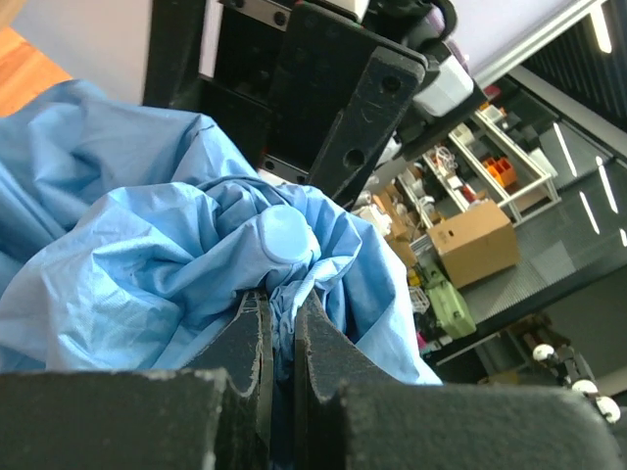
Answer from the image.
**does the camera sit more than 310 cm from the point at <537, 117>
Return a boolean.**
true

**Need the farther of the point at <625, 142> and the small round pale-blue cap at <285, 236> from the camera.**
point at <625, 142>

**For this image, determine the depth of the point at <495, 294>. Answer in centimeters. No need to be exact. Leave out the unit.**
410

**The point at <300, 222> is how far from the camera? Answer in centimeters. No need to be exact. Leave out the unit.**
13

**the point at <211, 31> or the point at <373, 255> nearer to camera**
point at <373, 255>

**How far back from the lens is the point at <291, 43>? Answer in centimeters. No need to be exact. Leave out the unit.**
18

